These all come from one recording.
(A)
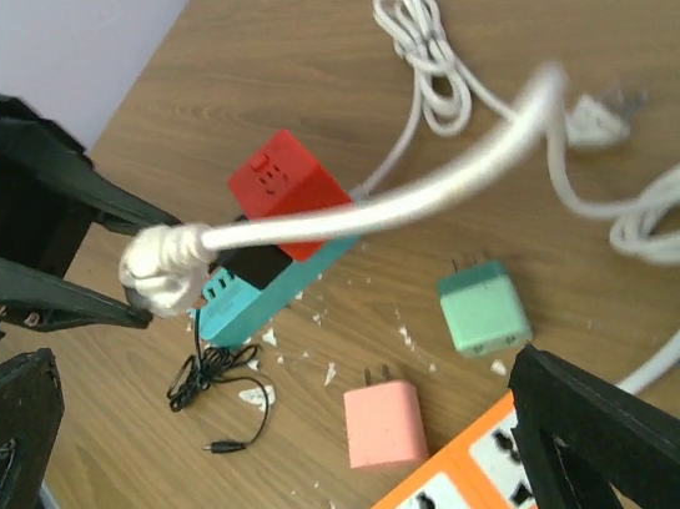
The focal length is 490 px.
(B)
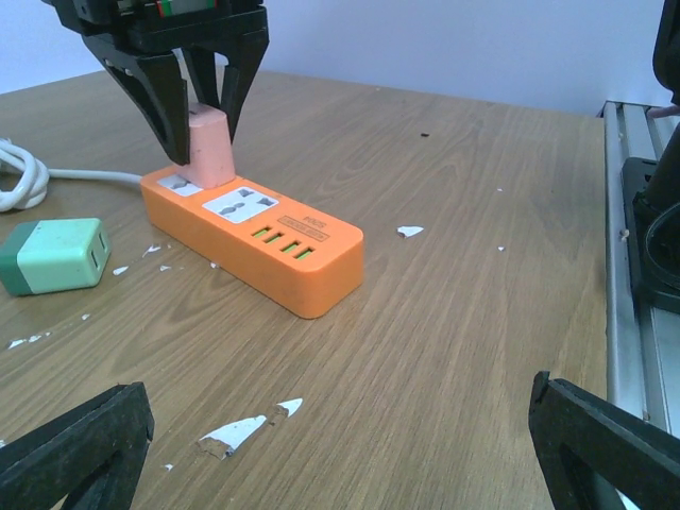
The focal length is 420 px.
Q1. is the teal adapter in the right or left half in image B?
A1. left

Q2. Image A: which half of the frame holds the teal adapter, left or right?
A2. right

